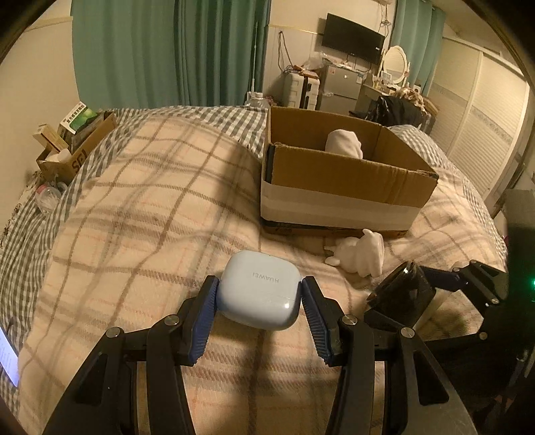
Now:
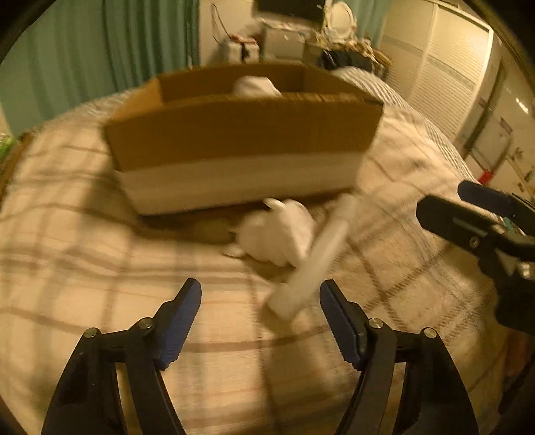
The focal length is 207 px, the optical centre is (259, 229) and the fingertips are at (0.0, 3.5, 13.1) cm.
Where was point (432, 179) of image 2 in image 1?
[460, 231]
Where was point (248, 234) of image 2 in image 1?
[344, 251]
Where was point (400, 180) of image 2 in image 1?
[438, 229]
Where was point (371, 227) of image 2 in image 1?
[419, 258]
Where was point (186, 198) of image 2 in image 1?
[301, 215]
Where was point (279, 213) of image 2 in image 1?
[371, 239]
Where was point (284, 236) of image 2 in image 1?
[373, 254]
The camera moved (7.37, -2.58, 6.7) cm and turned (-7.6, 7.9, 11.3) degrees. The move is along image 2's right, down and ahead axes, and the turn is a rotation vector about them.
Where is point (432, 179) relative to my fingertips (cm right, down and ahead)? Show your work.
In image 1: (460, 231)
Lens distortion: too large to triangulate
Depth by eye ~ 15.7 cm
Right of the camera ~ 18.4 cm
Down from the camera ~ -5.3 cm
From the fingertips = (right, down, depth) - fingertips = (18.4, -5.3, 15.7) - (0.0, 3.5, 13.1) = (18.4, -8.8, 2.6) cm
Would closing now pinch that exact spot? no
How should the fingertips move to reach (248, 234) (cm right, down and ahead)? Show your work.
In image 1: (344, 251)
Lens distortion: too large to triangulate
Depth by eye ~ 16.5 cm
Right of the camera = (x - centre x) * depth / focal length = (248 - 259) * 16.5 / 207 = -0.9 cm
Down from the camera = (y - centre y) * depth / focal length = (234 - 229) * 16.5 / 207 = 0.4 cm
From the fingertips = (right, down, depth) - fingertips = (-0.9, 0.4, 16.5) - (0.0, 3.5, 13.1) = (-0.9, -3.1, 3.4) cm
Would closing now pinch that exact spot? no
